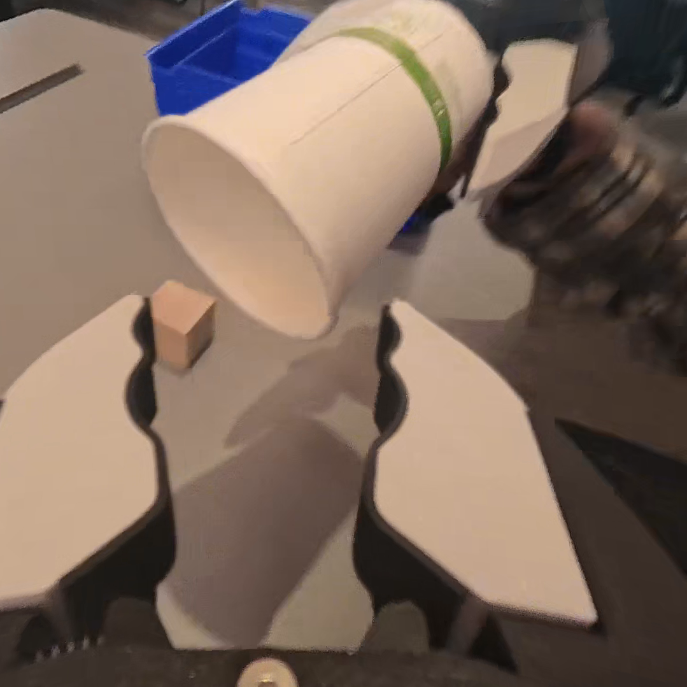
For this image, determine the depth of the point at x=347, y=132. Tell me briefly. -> The range from the camera to the point at x=347, y=132 is 14.8 cm.
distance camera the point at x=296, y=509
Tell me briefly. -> Looking through the camera, the point at x=296, y=509 is about 30.7 cm away.
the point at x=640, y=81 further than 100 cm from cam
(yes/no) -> yes
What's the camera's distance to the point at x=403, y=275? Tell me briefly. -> Along the camera's viewing axis, the point at x=403, y=275 is 47.5 cm out.
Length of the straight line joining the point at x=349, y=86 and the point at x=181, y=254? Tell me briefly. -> From the point at x=349, y=86 to the point at x=181, y=254 it is 31.1 cm.
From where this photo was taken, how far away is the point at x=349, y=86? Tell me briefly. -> The distance between the lens and the point at x=349, y=86 is 15.3 cm.
